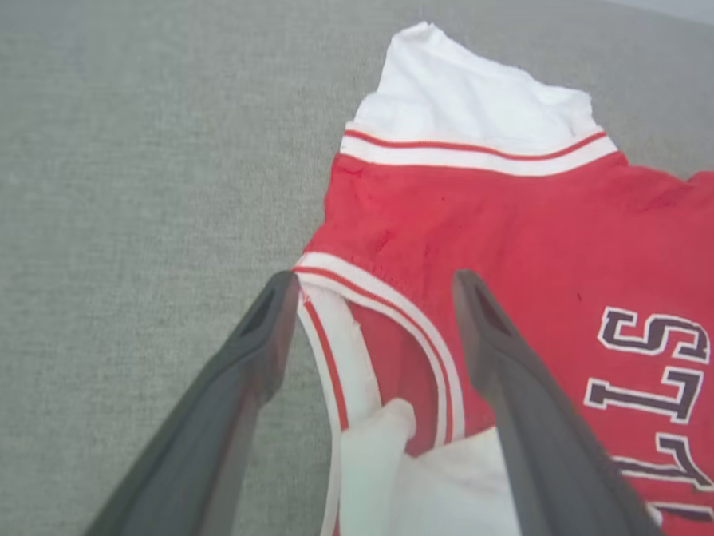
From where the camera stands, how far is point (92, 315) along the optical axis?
177 millimetres

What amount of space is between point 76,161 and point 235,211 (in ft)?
0.284

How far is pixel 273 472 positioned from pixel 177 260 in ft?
0.337

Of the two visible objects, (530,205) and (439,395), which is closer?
(439,395)

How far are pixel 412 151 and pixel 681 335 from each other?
17.7 cm

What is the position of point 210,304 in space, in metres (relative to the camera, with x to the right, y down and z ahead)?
(-0.066, 0.016, 0.183)

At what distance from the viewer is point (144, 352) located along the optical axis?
6.83 inches

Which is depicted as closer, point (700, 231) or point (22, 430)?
point (22, 430)

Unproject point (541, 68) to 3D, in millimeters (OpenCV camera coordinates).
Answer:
(136, -148, 273)

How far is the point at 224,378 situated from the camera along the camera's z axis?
0.072m

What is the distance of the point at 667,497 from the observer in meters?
0.162

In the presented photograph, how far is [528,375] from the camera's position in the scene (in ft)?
0.231

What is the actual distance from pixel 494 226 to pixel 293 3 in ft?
0.731

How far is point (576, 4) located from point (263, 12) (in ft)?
0.902

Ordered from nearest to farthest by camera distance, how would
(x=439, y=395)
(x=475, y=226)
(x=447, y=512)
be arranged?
(x=447, y=512) < (x=439, y=395) < (x=475, y=226)

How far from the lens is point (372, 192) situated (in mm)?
206

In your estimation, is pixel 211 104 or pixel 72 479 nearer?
pixel 72 479

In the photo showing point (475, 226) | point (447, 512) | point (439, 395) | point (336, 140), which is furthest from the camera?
point (336, 140)

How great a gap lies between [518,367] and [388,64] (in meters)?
0.237

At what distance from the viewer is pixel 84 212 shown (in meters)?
0.195

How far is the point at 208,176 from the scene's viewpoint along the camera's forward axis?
0.687 feet

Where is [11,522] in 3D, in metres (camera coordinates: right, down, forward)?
(-0.128, 0.094, 0.150)

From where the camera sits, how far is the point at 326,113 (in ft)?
0.770
